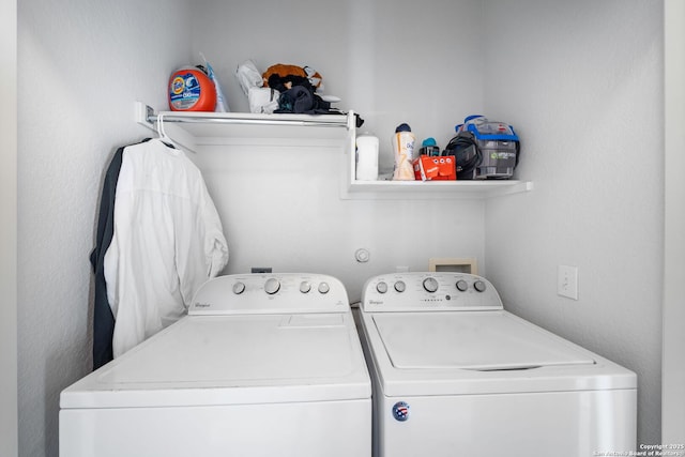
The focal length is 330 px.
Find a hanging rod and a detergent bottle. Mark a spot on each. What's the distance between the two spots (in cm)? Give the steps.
Hanging rod: at (247, 118), depth ≈ 128.0 cm
Detergent bottle: at (192, 91), depth ≈ 129.8 cm
Offset in the image plane ≈ 24.6 cm
Depth offset = 129.8 - 128.0 = 1.8 cm
Straight-line distance = sqrt(offset in the image plane^2 + depth offset^2) = sqrt(24.6^2 + 1.8^2) = 24.7 cm
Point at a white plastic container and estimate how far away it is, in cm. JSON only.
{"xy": [404, 153], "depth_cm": 132.6}
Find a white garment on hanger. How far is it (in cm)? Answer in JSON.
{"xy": [160, 242], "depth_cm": 115.8}
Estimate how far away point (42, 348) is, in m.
0.845
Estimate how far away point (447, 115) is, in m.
1.644
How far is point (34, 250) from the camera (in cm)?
83.1
